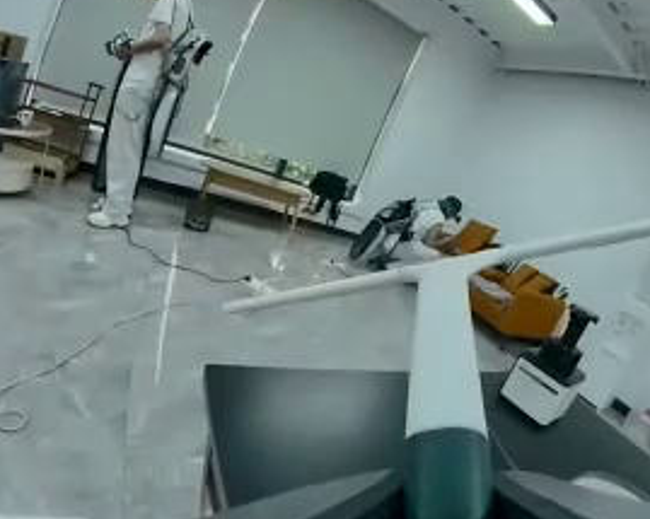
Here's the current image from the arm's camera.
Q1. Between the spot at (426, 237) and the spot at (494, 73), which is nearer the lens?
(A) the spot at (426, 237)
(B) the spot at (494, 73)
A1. (A)

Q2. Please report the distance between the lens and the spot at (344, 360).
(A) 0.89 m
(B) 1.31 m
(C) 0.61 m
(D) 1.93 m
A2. (D)

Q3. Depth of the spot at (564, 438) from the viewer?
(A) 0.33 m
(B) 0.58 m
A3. (A)

